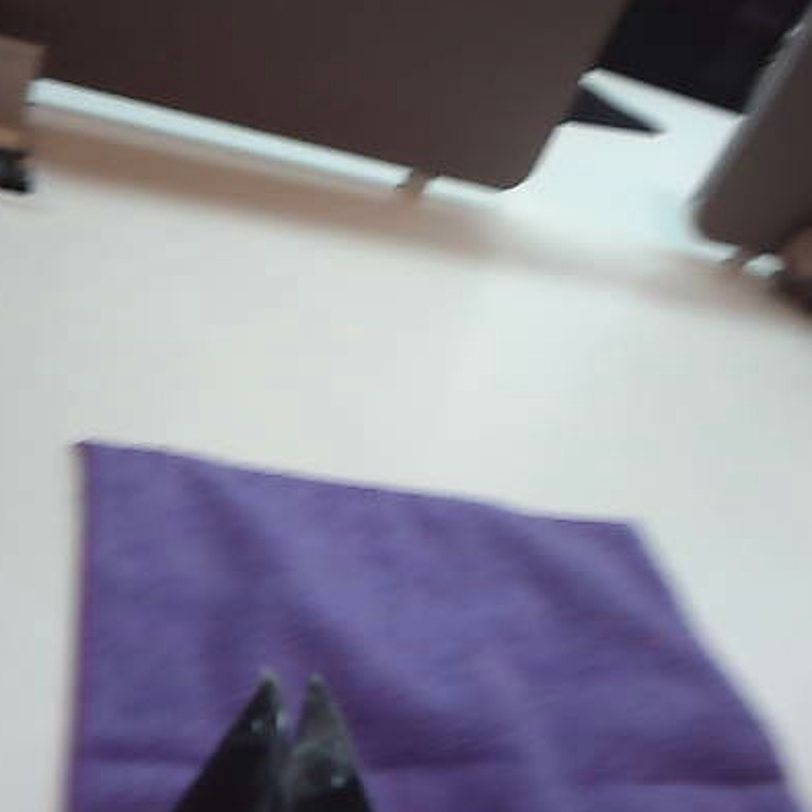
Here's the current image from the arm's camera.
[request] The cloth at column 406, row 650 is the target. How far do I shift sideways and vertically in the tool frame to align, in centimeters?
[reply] right 1.7 cm / down 20.3 cm
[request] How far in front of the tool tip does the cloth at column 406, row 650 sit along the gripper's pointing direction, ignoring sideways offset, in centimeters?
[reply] about 19.8 cm
